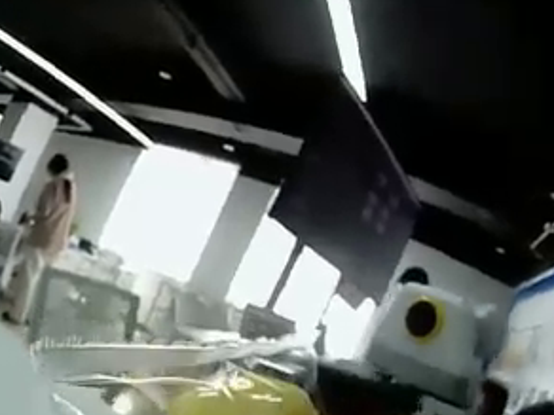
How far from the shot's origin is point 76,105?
4998 millimetres

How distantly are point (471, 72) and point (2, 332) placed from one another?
8.354ft

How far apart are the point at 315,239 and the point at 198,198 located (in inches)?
162.95

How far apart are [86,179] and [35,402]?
520.3 cm

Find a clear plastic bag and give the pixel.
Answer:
(150, 395)

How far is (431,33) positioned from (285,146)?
2.149 m

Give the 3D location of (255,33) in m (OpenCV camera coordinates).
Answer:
(-0.119, -1.301, 2.762)

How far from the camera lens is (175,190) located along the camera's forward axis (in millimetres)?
4926

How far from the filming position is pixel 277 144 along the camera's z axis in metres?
3.961

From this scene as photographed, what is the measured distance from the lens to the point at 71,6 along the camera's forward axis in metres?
2.907

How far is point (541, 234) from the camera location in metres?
2.801

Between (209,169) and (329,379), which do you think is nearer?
(329,379)

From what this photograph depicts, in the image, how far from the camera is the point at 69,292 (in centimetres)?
124.4

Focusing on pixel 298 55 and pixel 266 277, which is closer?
pixel 298 55

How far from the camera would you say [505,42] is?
1761mm

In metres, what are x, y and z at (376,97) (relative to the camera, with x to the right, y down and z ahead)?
(0.731, -0.836, 2.836)

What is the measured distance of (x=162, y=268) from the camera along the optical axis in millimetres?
4594
